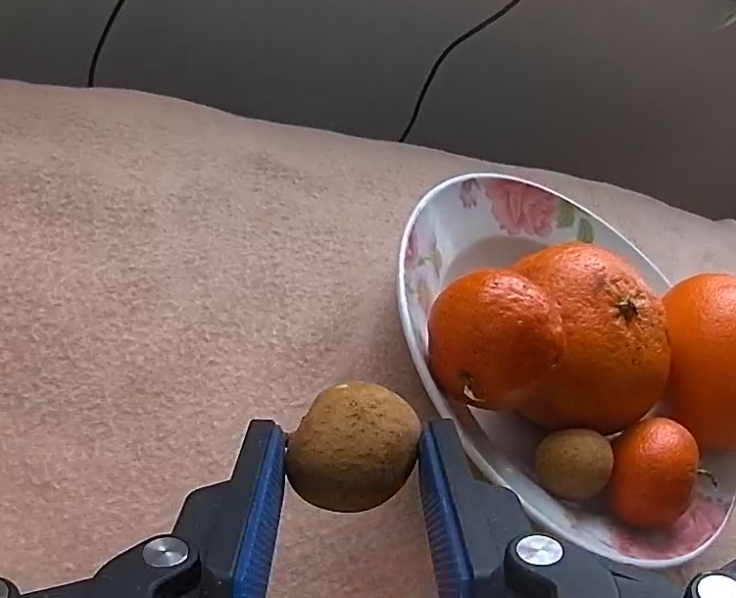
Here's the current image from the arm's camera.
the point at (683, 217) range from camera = 44.4 cm
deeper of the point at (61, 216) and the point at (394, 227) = The point at (394, 227)
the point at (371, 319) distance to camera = 22.0 cm
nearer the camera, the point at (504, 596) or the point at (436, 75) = The point at (504, 596)
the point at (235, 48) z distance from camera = 37.4 cm
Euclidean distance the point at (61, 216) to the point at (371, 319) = 11.7 cm
